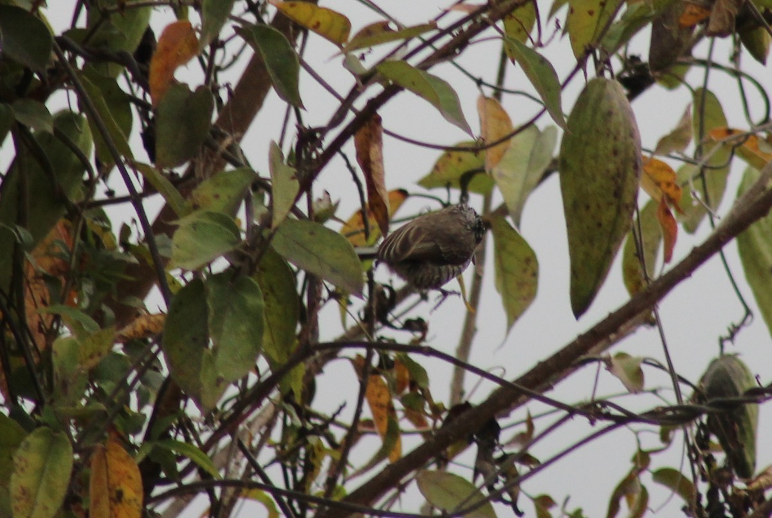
Q1. How wide is the perched bird at (433,246), for grasping purposes in cm?
A1. 5.0 cm

Q2. What's the real length of the yellow leaf at (382,410), longest dimension in cm?
A2. 5.6 cm

Q3. Distance of the yellow leaf at (382,410) relative to the perched bird at (433,246) in cm?
A3. 16.3 cm

Q4. Depth estimate for the yellow leaf at (382,410), please. (Unit: cm)
A4. 91.4 cm

